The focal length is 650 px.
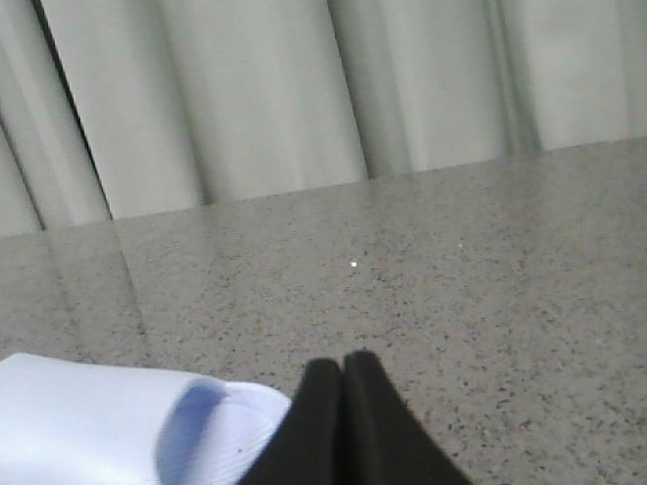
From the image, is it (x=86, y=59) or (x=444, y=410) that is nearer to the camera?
(x=444, y=410)

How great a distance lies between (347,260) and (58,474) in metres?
0.26

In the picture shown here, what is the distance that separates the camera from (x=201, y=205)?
0.66m

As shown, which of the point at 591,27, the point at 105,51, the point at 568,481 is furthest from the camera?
the point at 105,51

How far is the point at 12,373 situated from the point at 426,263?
25.0 centimetres

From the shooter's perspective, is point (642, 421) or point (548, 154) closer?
point (642, 421)

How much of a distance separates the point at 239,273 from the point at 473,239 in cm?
16.6

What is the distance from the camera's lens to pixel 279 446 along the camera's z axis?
0.277 feet

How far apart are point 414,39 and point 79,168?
13.63 inches

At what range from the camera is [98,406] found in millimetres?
245

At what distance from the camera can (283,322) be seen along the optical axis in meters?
0.39

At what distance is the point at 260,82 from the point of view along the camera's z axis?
0.62m

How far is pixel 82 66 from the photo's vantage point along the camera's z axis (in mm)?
612

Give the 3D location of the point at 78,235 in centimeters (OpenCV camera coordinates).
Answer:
(-23.5, -0.7, 64.1)

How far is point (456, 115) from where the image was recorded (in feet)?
1.98

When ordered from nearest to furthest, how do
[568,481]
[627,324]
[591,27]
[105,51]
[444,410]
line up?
[568,481] < [444,410] < [627,324] < [591,27] < [105,51]

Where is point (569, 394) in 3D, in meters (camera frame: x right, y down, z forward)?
(0.102, 0.063, 0.271)

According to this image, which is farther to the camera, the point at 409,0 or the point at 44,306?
the point at 409,0

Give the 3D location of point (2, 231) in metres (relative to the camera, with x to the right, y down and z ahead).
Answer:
(-0.328, -0.012, 0.686)

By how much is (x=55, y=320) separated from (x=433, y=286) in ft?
0.84

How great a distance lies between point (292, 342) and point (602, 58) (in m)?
0.40

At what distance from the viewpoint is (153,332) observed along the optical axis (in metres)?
0.41

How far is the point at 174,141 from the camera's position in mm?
637
